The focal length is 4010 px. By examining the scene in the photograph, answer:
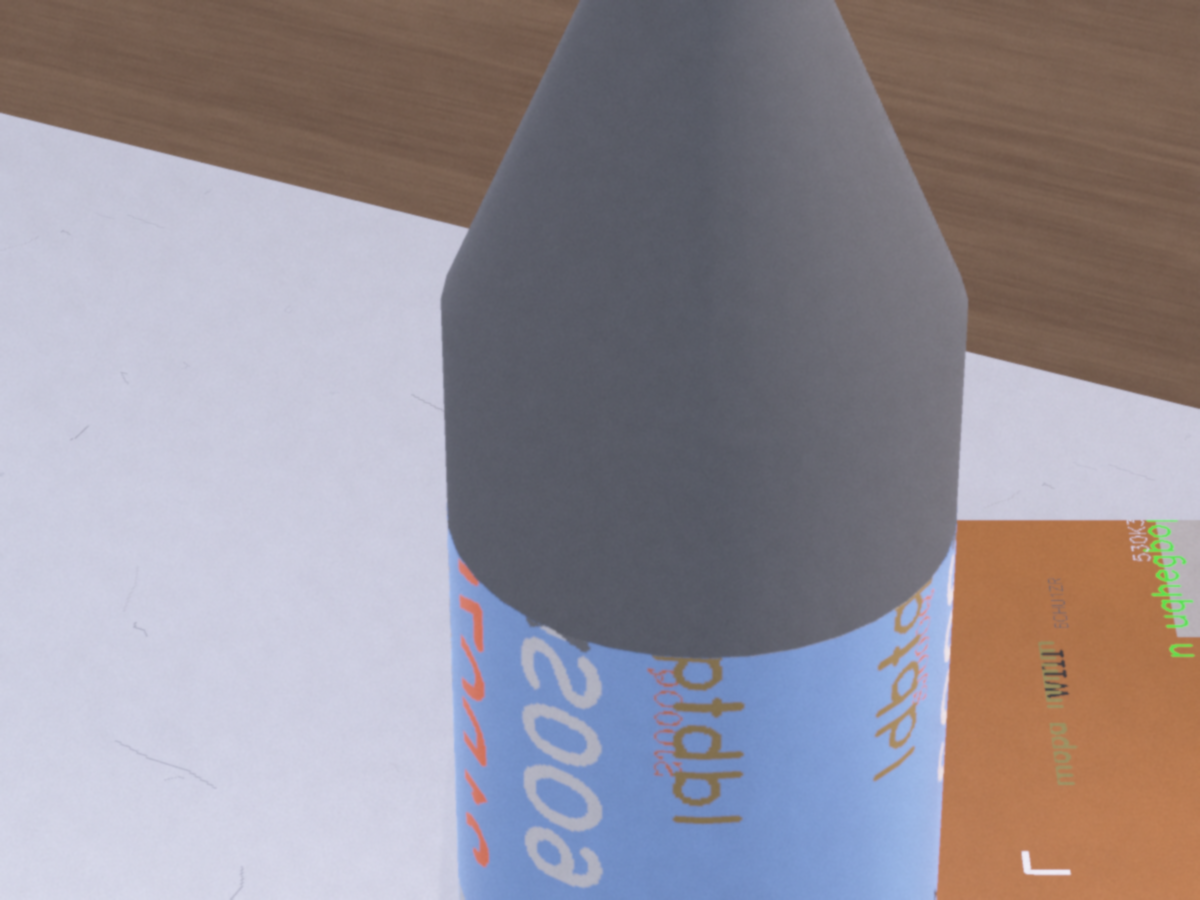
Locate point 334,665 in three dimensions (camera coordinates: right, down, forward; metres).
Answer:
(-0.054, 0.044, 0.814)

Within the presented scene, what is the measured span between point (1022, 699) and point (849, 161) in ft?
0.857

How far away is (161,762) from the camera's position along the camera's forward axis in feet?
2.587

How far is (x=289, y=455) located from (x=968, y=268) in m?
0.441

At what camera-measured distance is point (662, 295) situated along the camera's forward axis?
0.543 m

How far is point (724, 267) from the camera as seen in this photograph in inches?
21.34

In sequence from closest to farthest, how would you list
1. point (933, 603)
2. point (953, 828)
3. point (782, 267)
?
point (782, 267)
point (933, 603)
point (953, 828)

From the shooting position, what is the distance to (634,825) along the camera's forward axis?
0.585m

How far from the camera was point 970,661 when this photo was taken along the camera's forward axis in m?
0.799

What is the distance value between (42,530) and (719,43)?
353 mm

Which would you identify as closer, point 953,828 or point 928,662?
point 928,662

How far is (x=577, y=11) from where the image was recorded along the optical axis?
0.552 meters

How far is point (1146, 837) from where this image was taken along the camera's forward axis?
2.472ft

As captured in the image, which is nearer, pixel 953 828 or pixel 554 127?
pixel 554 127

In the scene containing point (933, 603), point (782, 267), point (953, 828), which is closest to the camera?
point (782, 267)

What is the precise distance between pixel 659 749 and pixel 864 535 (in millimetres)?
44

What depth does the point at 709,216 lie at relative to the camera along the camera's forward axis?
21.28 inches

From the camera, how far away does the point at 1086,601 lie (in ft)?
2.677

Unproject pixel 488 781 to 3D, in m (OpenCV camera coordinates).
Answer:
(-0.017, 0.050, 0.602)

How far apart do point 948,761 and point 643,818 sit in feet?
0.650

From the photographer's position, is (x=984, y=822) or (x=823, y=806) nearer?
(x=823, y=806)

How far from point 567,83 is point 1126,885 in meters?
0.254

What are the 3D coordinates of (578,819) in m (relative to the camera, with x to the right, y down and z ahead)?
(-0.003, 0.054, 0.589)
